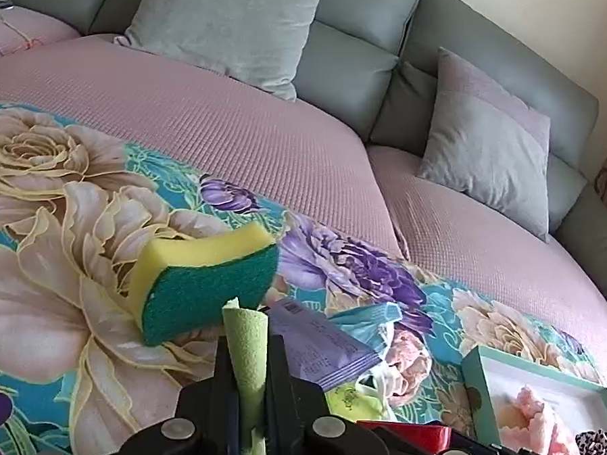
<question>If this image were displayed normally, would the sponge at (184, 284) show up on the left or right half?</question>
<answer>Left.</answer>
<question>To slip past the sponge without contact, should the gripper travel along the left or right part of the frame?</question>
<answer>Right.</answer>
